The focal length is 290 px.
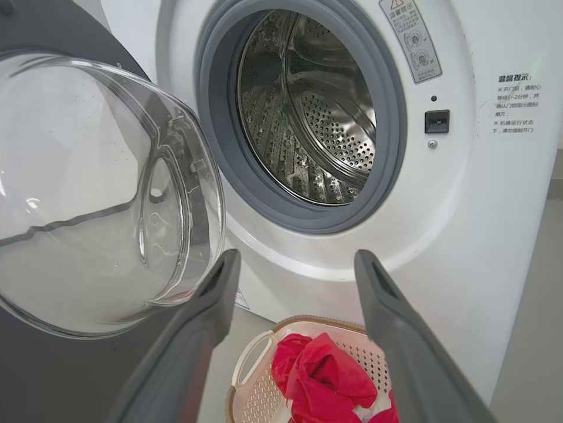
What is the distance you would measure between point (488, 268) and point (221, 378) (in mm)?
537

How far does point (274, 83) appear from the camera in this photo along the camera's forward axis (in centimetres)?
65.5

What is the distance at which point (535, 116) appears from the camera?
219mm

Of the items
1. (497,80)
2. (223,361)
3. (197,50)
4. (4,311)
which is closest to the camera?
(4,311)

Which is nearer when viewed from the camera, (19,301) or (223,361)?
(19,301)

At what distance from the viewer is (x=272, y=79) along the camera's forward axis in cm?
64.6

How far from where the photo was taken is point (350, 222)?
40.8cm

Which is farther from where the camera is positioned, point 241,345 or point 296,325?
point 241,345

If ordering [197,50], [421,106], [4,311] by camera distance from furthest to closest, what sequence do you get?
[197,50]
[421,106]
[4,311]

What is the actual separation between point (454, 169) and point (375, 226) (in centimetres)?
12.9

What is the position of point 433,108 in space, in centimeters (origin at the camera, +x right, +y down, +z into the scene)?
(14.7, -9.9, 27.5)

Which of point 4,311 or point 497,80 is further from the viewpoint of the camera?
point 497,80

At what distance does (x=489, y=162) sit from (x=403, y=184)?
0.094 meters

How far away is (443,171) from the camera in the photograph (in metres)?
0.297

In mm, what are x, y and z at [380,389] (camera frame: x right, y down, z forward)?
(164, 294, 468)

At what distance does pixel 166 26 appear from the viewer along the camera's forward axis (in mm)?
411

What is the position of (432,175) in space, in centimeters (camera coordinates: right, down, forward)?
(16.3, -3.8, 30.7)

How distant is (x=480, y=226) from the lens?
0.286 meters

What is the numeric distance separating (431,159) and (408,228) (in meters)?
0.094

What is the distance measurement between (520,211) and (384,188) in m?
0.135

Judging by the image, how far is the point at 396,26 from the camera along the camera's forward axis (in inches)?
10.13

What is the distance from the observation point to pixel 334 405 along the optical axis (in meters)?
0.405

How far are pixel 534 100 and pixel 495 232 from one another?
0.127m
